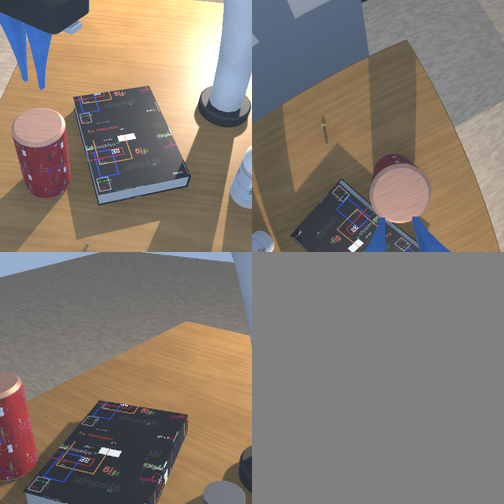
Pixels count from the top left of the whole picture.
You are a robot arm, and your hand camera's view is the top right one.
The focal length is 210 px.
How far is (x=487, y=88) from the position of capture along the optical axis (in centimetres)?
117.6

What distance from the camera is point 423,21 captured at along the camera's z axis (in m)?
1.20

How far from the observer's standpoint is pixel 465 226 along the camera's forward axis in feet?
1.05

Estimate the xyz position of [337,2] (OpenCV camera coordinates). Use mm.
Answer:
(-105, -327, 479)

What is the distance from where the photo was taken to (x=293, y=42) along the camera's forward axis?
1.802 feet

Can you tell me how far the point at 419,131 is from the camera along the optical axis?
12.92 inches

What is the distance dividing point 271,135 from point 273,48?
32.5 centimetres

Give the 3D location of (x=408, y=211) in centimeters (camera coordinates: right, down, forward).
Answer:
(3.2, 8.9, 20.3)

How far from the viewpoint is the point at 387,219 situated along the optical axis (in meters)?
0.20

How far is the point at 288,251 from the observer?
1.051ft

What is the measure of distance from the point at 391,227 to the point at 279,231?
0.21 m

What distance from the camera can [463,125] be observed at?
1.17 m
